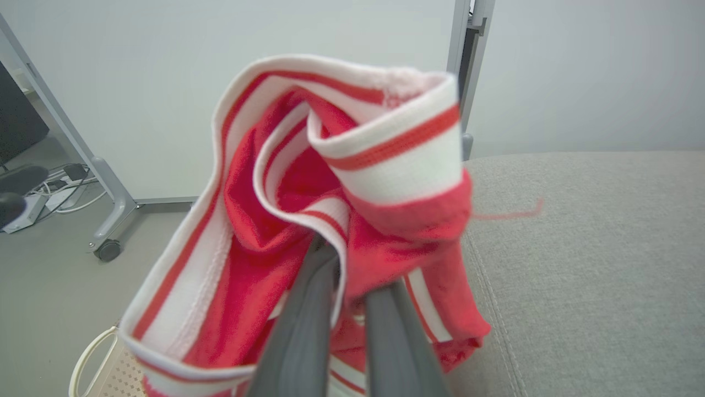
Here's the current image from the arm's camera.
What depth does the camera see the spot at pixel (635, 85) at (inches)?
It's 22.9 in away.

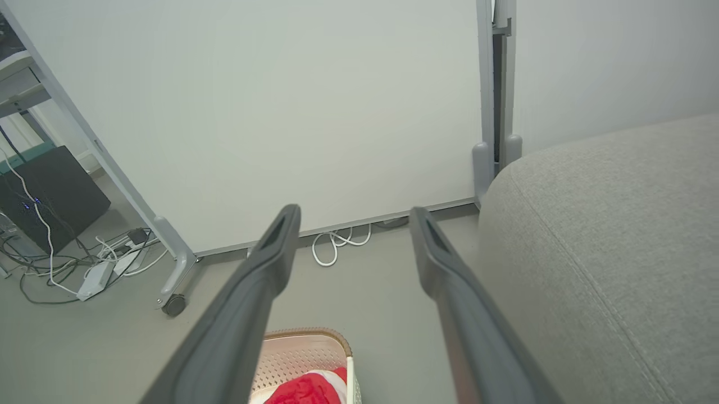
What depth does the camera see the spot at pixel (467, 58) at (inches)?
It's 22.6 in away.

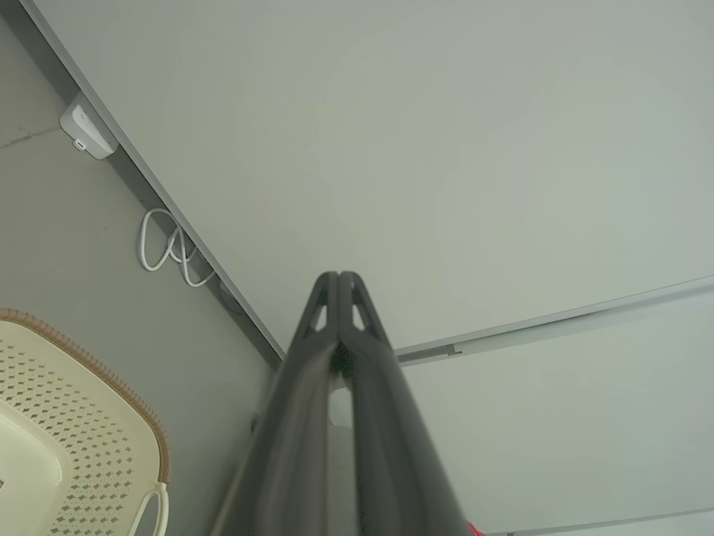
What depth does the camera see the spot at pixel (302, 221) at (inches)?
It's 27.9 in away.

